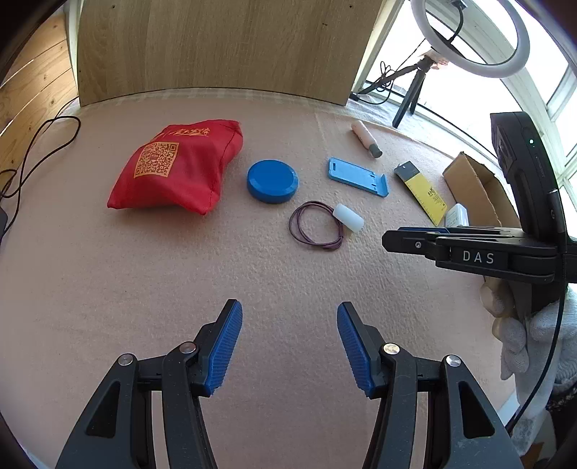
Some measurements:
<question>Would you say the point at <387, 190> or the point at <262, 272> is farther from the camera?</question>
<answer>the point at <387, 190></answer>
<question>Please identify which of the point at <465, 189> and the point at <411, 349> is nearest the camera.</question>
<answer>the point at <411, 349></answer>
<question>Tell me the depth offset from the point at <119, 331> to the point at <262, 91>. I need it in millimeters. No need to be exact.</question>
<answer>approximately 197 millimetres</answer>
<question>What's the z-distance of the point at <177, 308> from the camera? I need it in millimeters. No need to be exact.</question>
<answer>approximately 145 millimetres</answer>
